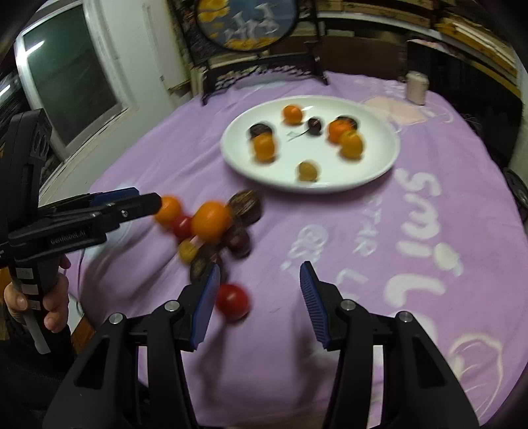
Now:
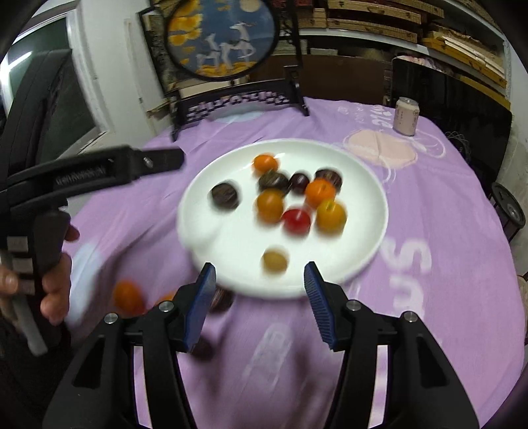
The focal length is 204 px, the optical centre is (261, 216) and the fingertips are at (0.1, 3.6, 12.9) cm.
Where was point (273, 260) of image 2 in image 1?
[306, 168]
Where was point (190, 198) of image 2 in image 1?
[230, 135]
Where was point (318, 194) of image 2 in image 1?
[340, 128]
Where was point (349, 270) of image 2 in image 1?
[366, 177]
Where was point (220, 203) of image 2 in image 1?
[257, 137]
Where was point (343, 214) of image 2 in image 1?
[361, 142]
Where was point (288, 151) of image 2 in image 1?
[312, 104]
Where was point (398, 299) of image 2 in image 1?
[413, 211]
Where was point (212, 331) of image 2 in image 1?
[250, 234]
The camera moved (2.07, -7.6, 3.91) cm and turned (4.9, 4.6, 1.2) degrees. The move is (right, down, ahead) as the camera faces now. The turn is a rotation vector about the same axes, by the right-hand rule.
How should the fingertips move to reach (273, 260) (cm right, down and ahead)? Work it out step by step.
Match in image 1: (306, 168)
Lens distortion: small
Corrected for the turn = (306, 168) rotated by (-4.9, -4.6, -1.2) degrees = (288, 186)
Disparity in y = 186 − 260 = -74 px
Pixels from centre = 186 − 216 = -30 px
Depth = (focal length × move down − pixels from centre × move ahead) ÷ disparity = (204 × (-7.6) − (-30) × 3.91) ÷ (-74) = (-1550.4 − (-117.3)) ÷ (-74) = -1433.1 ÷ (-74) = 19.4 cm
Right of the camera = (x − centre x) × depth ÷ focal length = (273 − 261) × 19.4 ÷ 204 = 1.1 cm
Down from the camera = (y − centre y) × depth ÷ focal length = (260 − 216) × 19.4 ÷ 204 = 4.2 cm
From the fingertips = (right, down, depth) − fingertips = (1.1, 4.2, 19.4) − (0.1, 3.6, 12.9) = (1.0, 0.6, 6.5) cm
Would the fingertips close on that exact spot? no
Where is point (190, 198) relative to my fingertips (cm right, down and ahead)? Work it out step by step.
Match in image 1: (230, 135)
Lens distortion: too large to triangulate
Depth ≈ 25.7 cm
Right of the camera ≈ -9.5 cm
Down from the camera ≈ -2.3 cm
From the fingertips = (right, down, depth) − fingertips = (-9.5, -2.3, 25.7) − (0.1, 3.6, 12.9) = (-9.6, -5.9, 12.8) cm
Would the fingertips close on that exact spot? no
